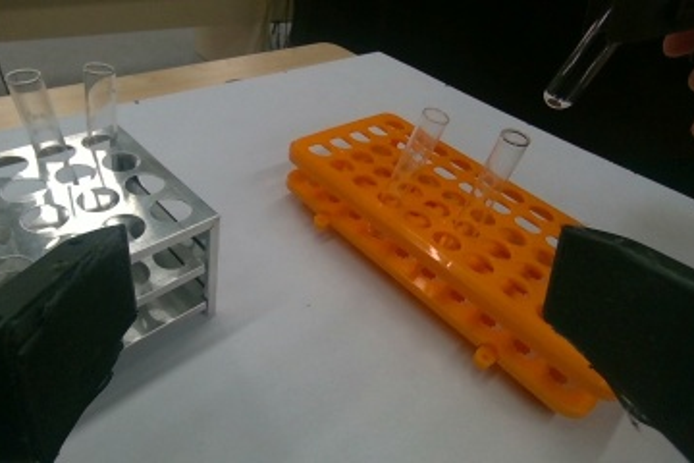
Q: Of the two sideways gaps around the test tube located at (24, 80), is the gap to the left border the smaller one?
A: yes
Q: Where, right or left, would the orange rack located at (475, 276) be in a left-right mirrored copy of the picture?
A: left
